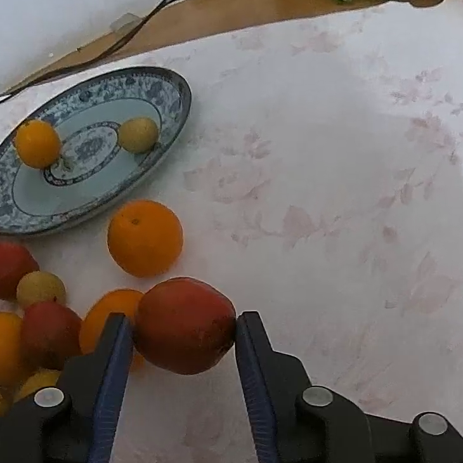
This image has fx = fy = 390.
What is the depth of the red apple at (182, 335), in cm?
12.5
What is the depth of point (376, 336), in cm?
13.1
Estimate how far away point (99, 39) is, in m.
0.475
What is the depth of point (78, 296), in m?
0.193
